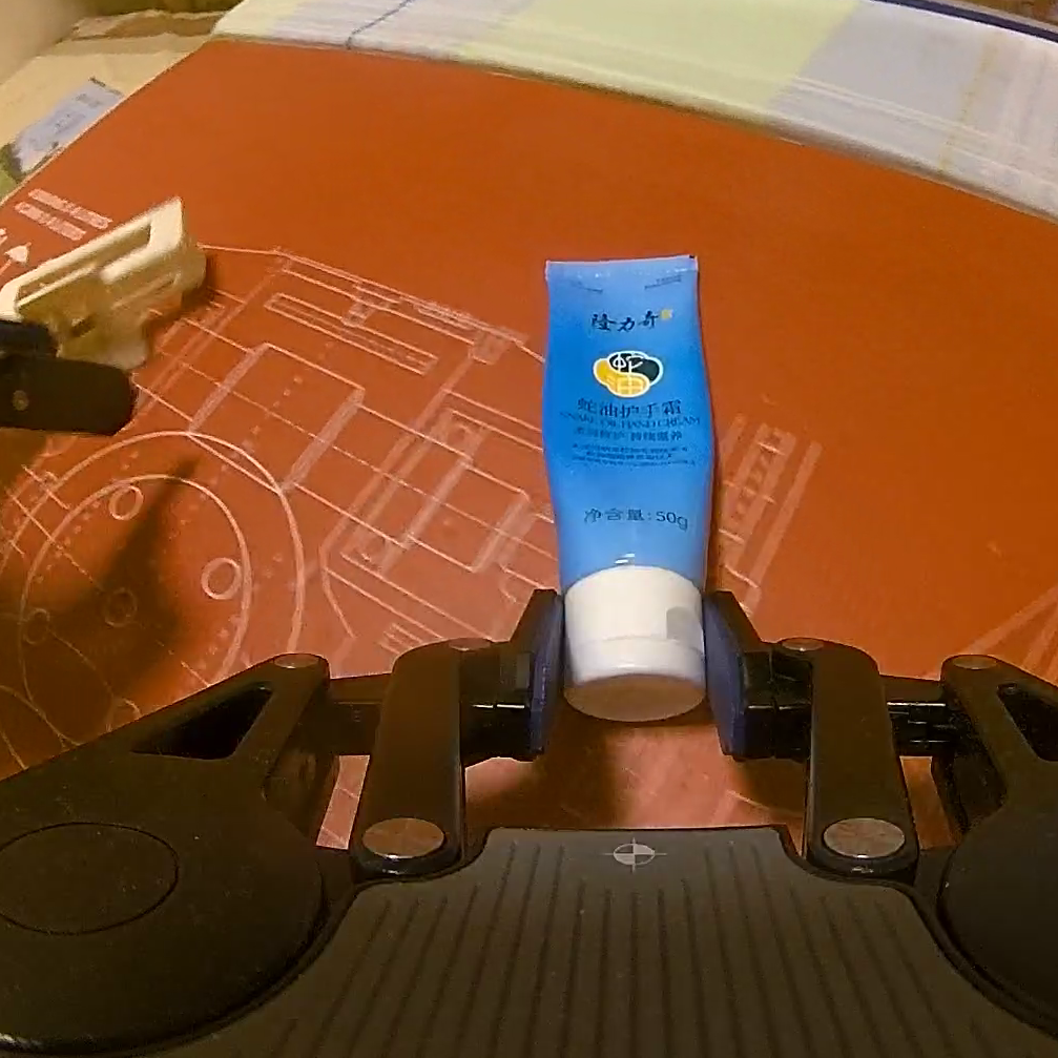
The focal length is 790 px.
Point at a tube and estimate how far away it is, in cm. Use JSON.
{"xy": [630, 412], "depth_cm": 16.7}
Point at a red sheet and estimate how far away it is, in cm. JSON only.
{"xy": [951, 349], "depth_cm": 21.3}
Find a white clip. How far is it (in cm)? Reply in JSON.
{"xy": [110, 281], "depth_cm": 21.4}
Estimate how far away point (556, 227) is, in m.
0.25
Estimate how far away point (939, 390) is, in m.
0.20
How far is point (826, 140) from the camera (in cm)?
27.4
